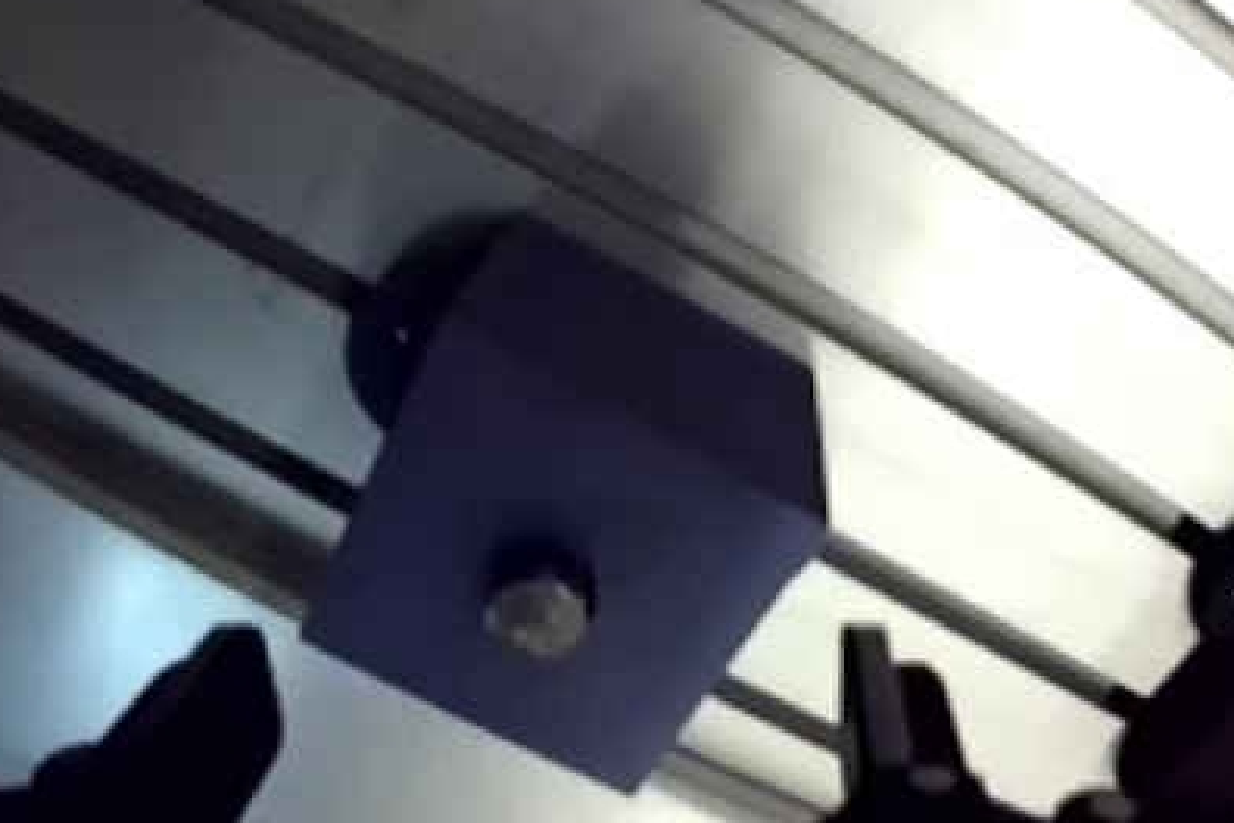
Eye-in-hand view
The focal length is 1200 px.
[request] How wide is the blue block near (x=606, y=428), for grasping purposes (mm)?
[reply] It's about 73 mm across.
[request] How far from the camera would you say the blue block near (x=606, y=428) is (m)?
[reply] Looks like 0.198 m.
